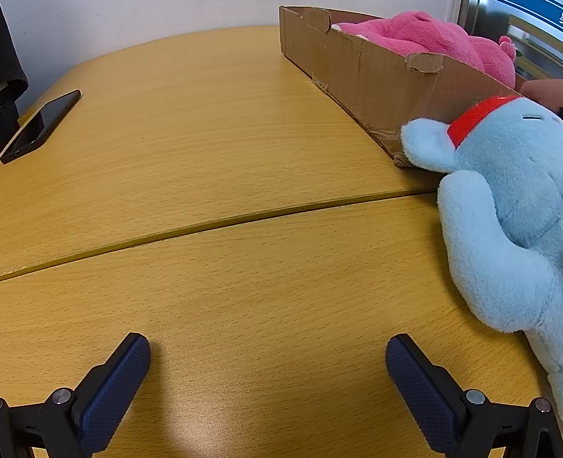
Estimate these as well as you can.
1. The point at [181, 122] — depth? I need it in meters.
approximately 0.227 m
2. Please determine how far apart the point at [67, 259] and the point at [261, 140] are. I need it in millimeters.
approximately 157 mm
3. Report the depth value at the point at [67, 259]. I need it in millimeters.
approximately 130 mm
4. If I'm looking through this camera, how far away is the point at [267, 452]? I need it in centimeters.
approximately 8.0 cm
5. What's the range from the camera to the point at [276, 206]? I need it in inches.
approximately 6.3 in
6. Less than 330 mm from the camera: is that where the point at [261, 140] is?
yes
